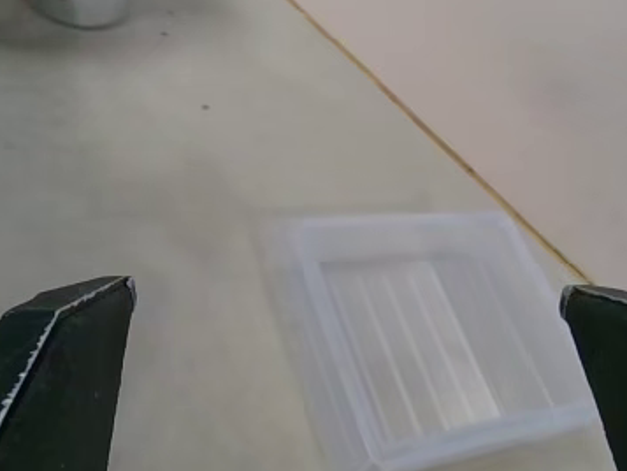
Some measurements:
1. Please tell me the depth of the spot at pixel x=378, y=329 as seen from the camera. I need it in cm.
28.0
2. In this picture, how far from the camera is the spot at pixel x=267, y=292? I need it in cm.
27.3
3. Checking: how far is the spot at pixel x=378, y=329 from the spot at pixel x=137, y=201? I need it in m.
0.109
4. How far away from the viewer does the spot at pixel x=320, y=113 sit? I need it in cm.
34.8
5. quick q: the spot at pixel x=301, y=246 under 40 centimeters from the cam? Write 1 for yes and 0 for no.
1
